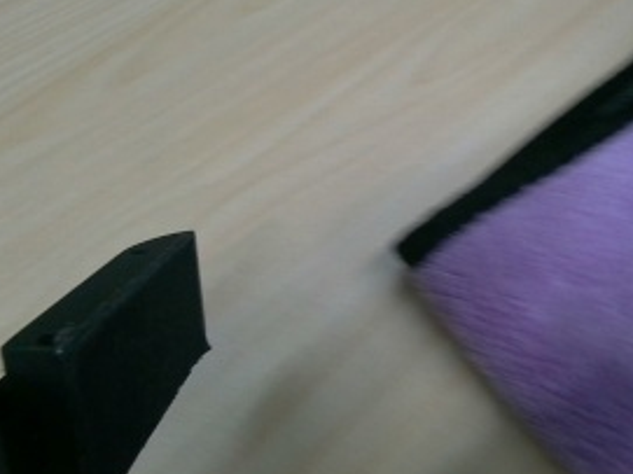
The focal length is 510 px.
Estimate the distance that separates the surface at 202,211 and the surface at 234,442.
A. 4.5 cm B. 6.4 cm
B
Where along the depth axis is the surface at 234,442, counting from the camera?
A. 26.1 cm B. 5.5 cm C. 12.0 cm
C
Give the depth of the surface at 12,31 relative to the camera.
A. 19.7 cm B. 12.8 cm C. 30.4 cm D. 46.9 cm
A
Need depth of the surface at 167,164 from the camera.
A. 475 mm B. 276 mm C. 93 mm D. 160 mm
D
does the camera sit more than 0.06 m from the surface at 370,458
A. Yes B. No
A
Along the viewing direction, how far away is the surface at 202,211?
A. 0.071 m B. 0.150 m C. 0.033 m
B
